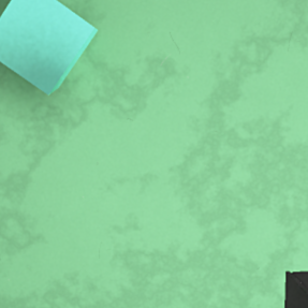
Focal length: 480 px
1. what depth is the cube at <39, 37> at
Looks like 239 mm.
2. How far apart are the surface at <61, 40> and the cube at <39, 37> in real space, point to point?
Close to 11 mm.
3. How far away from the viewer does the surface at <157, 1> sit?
Approximately 280 mm.
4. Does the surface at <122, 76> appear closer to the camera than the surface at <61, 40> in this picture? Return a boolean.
false
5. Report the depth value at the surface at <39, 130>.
Looks like 291 mm.
